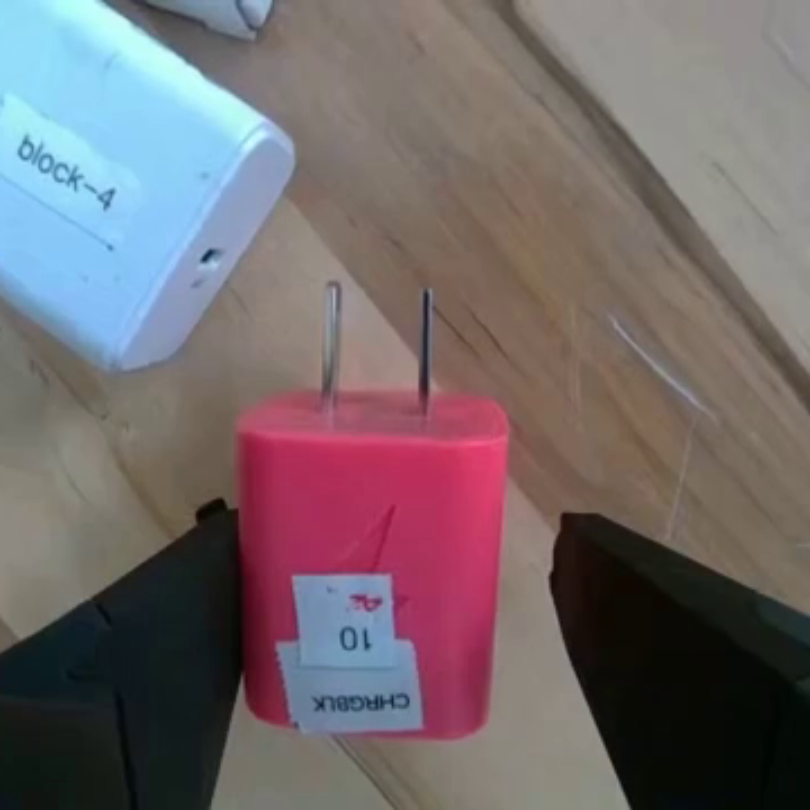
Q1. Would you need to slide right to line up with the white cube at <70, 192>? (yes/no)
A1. No

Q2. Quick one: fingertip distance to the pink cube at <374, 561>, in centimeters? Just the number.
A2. 2

